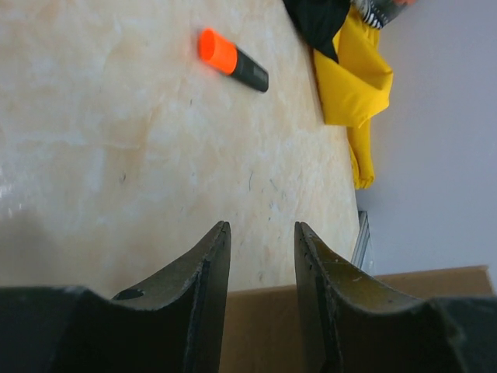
### what depth is the cardboard at (262, 339) at
Give it in inches.
5.9

### The orange-and-black marker: how wide? Give it in inches.
1.0

